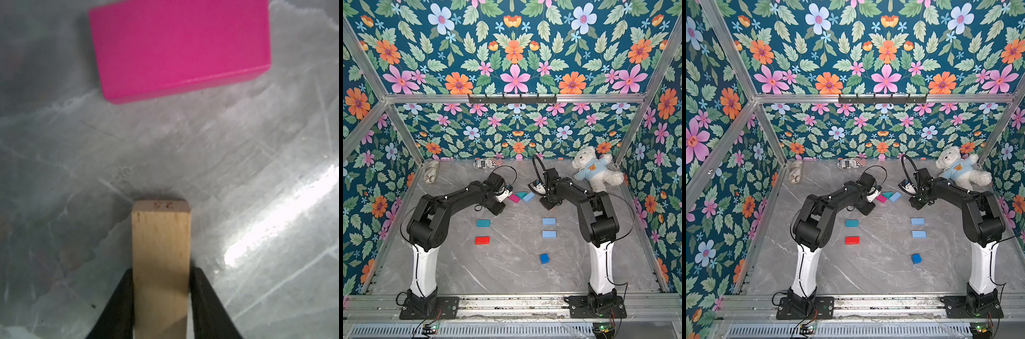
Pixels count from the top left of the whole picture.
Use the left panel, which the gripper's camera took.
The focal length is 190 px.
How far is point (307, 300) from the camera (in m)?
0.094
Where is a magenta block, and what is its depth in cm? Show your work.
Location: (179, 47)
Edge pixels: (96, 56), (269, 25)
Span in the image = √((269 - 96)² + (56 - 25)²) = 176 px
Actual span ≈ 5.9 cm
Distance = focal length × actual span / span in the image = 190 × 5.9 / 176 = 6.4 cm
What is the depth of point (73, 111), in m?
0.085
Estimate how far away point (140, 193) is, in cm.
8.9
